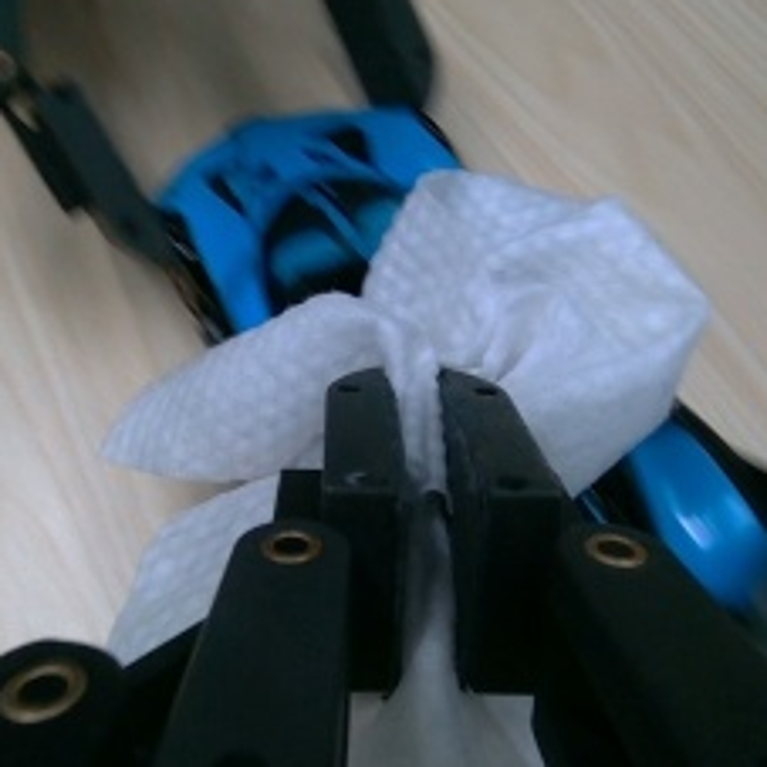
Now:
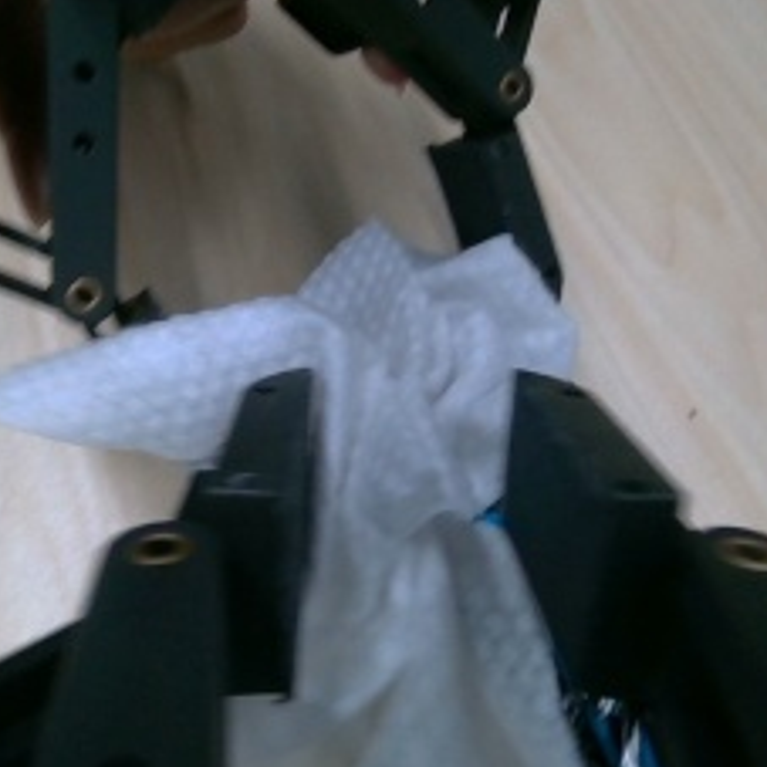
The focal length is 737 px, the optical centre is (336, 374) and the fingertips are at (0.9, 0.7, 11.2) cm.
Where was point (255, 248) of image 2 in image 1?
[173, 115]
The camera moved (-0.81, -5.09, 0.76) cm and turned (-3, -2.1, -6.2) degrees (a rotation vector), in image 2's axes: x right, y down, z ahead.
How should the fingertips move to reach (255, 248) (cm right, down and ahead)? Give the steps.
Same point in image 1: (173, 115)
Lens distortion: small
Corrected for the turn = (173, 115) rotated by (3, 2.1, 6.2) degrees = (229, 58)
Disparity in y = 58 − 248 = -190 px
Pixels from centre = 58 − 374 = -316 px
Depth = (focal length × move down − pixels from centre × move ahead) / disparity = (737 × (-5.09) − (-316) × 0.76) / (-190) = (-3751.33 − (-240.16)) / (-190) = -3511.17 / (-190) = 18.5 cm
Right of the camera = (x − centre x) × depth / focal length = (255 − 336) × 18.5 / 737 = -2.0 cm
Down from the camera = (y − centre y) × depth / focal length = (248 − 374) × 18.5 / 737 = -3.2 cm
From the fingertips = (right, down, depth) − fingertips = (-2.0, -3.2, 18.5) − (0.9, 0.7, 11.2) = (-2.9, -3.9, 7.3) cm
Is that point where the fingertips would close? no
